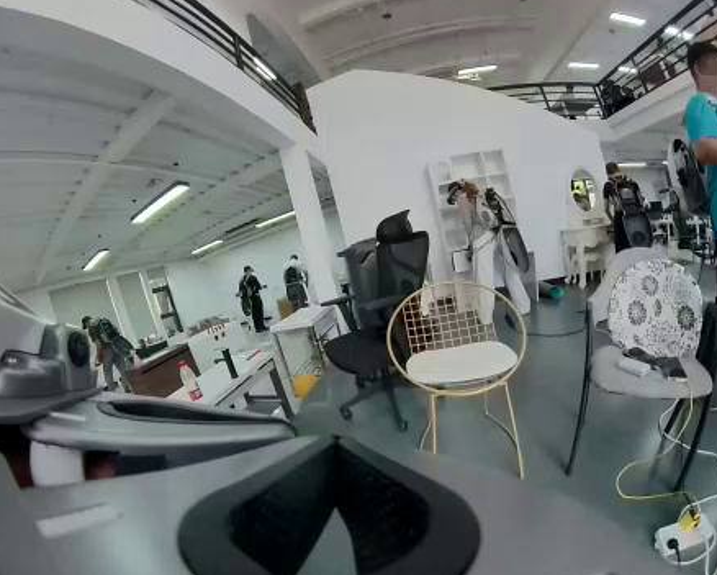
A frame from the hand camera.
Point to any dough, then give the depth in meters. I can't spot any dough.
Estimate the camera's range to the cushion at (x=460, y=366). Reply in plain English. That's 0.83 meters.
